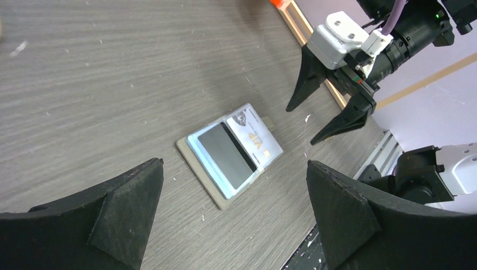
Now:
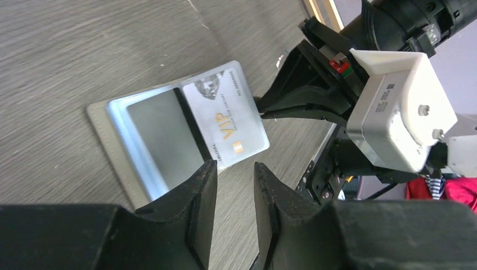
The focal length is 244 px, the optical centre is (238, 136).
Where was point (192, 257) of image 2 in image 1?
on the gripper
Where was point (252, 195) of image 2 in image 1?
[288, 204]
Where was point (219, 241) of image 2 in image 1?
[263, 229]
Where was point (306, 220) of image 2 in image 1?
on the gripper
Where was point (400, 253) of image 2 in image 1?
on the gripper
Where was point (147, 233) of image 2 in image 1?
on the gripper
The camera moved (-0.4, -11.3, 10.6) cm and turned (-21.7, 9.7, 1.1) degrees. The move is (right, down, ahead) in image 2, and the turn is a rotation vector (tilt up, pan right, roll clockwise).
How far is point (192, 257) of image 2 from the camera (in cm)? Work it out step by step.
In image 1: it moves with the camera, so can't triangulate
Estimated depth ~ 6.9 cm
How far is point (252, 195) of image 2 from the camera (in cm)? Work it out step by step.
In image 1: (288, 204)
Lens distortion: small
Corrected for the turn = (288, 204) rotated by (21.7, -9.7, -1.1) degrees = (245, 109)
Parallax in y = 109 - 195 = -86 px
Pixels from centre = 109 - 136 = -27 px
Depth = (focal length * move down - pixels from centre * move ahead) / parallax = (244 * (-11.3) - (-27) * 10.6) / (-86) = (-2757.2 - (-286.2)) / (-86) = -2471 / (-86) = 28.7 cm
